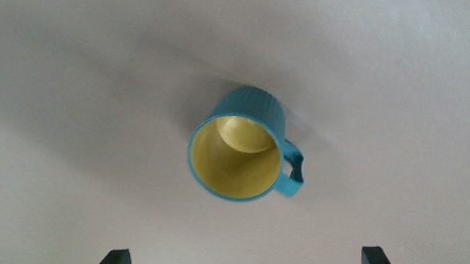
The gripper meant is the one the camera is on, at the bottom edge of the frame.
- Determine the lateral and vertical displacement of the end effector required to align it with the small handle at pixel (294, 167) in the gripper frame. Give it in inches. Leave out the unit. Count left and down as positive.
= [-1.4, 0.9]
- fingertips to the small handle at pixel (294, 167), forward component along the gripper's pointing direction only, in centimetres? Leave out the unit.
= 23.4
